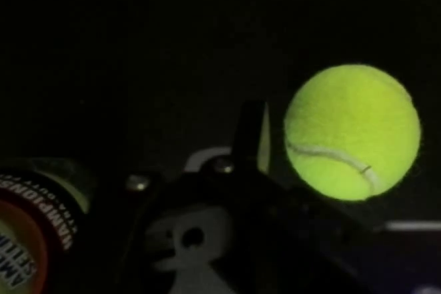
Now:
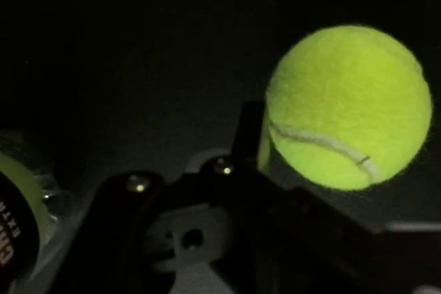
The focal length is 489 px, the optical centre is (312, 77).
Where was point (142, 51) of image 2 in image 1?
[179, 91]
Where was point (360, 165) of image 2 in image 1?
[362, 173]
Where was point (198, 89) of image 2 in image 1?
[224, 123]
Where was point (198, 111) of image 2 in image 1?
[224, 143]
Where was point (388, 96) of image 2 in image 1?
[384, 116]
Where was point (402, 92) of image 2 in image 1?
[395, 114]
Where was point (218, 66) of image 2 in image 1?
[241, 103]
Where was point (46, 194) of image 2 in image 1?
hidden
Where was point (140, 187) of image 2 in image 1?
on the gripper
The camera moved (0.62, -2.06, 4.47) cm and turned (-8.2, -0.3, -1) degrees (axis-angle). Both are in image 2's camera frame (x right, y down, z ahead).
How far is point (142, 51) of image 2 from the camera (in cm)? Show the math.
Match in image 1: (179, 91)
Lens distortion: small
Corrected for the turn = (179, 91) rotated by (8.2, 0.3, 1) degrees = (181, 18)
Disparity in x = 181 - 142 = 39 px
Pixels from centre = 181 - 312 = -131 px
Depth = (focal length * move right - pixels from centre * move ahead) / disparity = (489 * 0.62 - (-131) * 4.47) / 39 = (303.18 - (-585.57)) / 39 = 888.75 / 39 = 22.8 cm
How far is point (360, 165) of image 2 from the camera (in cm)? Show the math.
Match in image 1: (362, 173)
Lens distortion: small
Corrected for the turn = (362, 173) rotated by (8.2, 0.3, 1) degrees = (363, 103)
Disparity in y = 103 - 165 = -62 px
Pixels from centre = 103 - 77 = 26 px
Depth = (focal length * move down - pixels from centre * move ahead) / disparity = (489 * (-2.06) - 26 * 4.47) / (-62) = (-1007.34 - 116.22) / (-62) = -1123.56 / (-62) = 18.1 cm
